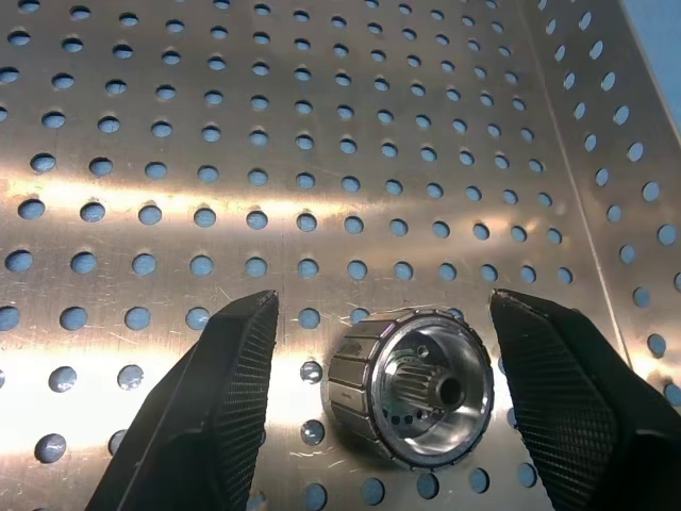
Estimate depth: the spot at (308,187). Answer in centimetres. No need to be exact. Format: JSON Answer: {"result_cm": 16}
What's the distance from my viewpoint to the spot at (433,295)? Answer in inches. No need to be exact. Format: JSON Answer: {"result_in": 6}
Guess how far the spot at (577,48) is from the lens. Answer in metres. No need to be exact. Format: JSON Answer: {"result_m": 0.20}
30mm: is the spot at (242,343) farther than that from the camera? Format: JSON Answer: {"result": true}
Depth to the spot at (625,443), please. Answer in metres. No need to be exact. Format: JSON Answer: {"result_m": 0.06}
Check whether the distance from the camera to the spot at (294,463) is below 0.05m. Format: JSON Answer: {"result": false}
